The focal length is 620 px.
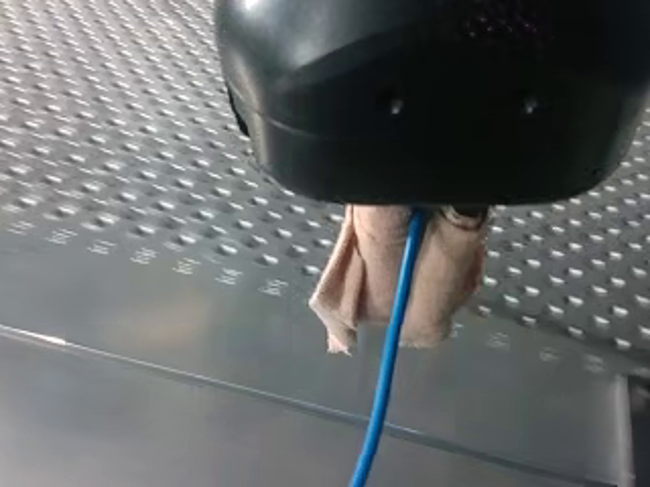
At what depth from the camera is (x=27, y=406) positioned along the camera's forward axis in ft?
0.72

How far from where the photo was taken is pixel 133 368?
0.23 metres

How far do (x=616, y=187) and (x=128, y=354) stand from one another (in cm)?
27.4

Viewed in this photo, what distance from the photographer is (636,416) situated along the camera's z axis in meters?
0.22

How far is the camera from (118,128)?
1.178ft

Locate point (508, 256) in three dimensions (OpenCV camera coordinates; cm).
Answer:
(8.9, 0.6, 29.4)

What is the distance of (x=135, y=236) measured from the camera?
0.29m

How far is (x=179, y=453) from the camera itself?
0.21 meters

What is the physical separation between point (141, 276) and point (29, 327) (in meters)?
0.05

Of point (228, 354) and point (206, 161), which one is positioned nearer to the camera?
point (228, 354)

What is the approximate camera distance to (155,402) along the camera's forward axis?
0.22m

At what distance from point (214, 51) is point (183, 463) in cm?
31.6

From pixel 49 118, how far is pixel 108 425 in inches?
8.40

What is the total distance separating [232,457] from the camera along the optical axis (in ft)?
0.69

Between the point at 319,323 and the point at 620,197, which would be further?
the point at 620,197

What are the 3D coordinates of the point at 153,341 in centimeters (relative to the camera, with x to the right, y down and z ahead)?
(-6.6, 3.8, 24.5)

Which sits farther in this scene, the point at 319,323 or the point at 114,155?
the point at 114,155
